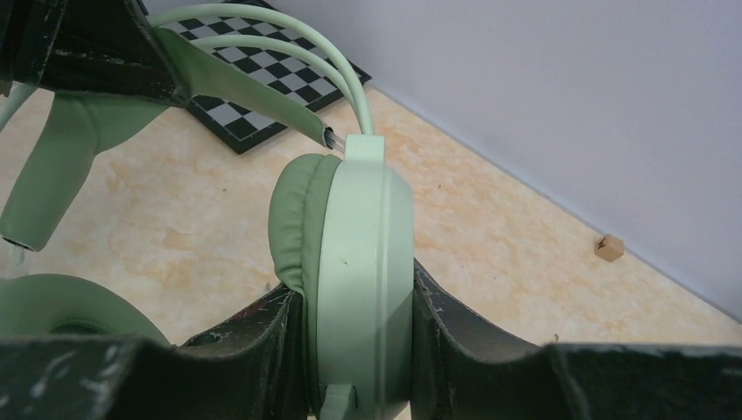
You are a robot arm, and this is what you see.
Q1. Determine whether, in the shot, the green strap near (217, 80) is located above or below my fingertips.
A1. above

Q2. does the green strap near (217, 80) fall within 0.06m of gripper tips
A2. no

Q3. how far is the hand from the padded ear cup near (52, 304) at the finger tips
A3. 0.130m

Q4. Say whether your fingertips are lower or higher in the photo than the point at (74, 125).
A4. lower

